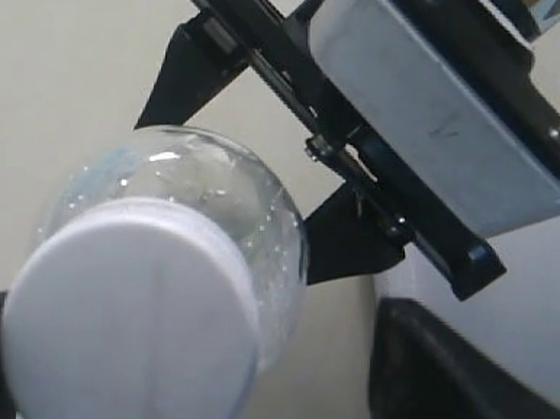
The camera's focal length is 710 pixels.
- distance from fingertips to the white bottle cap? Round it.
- 1 inch
